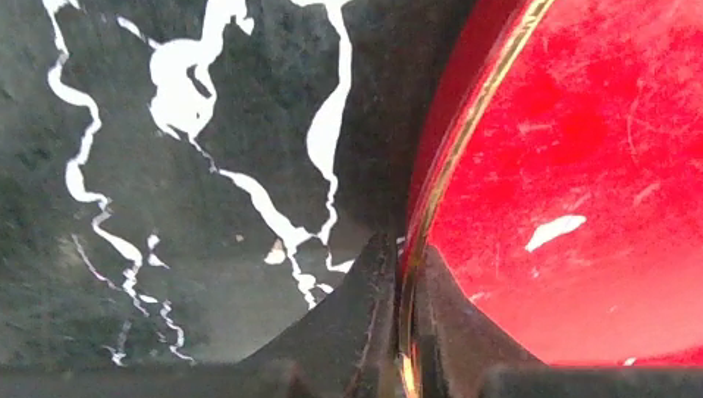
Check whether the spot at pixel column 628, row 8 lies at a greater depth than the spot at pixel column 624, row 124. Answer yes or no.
no

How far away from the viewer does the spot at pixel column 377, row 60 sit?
11.7 centimeters

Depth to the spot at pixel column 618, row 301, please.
18.4 centimeters

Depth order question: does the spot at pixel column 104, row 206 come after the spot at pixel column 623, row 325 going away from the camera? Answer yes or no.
no

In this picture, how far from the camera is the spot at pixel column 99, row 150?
12.1 centimeters

